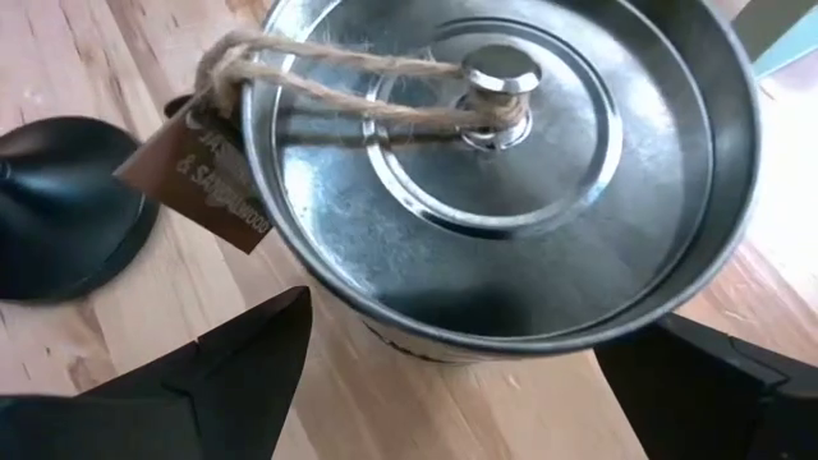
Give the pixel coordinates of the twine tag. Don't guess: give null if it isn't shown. (192, 173)
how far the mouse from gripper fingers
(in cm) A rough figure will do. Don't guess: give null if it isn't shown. null
